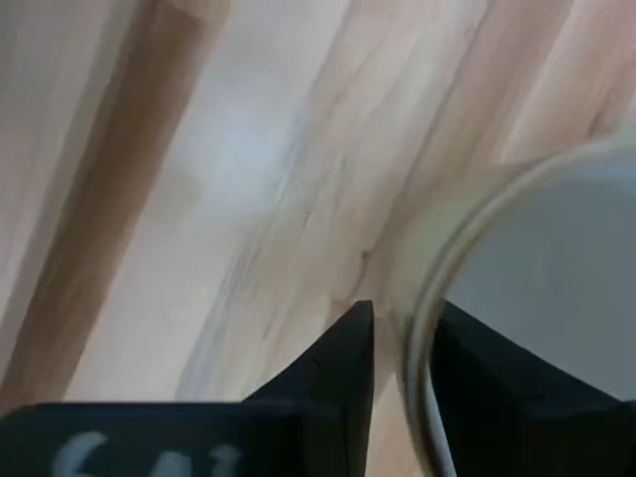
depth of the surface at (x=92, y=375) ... 20.1 cm
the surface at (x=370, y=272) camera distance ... 19.4 cm
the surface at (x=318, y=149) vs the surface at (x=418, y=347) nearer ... the surface at (x=418, y=347)
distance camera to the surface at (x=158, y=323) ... 19.8 cm
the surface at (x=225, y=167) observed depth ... 19.1 cm
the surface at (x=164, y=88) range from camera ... 18.9 cm
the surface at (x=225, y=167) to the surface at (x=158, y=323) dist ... 7.6 cm
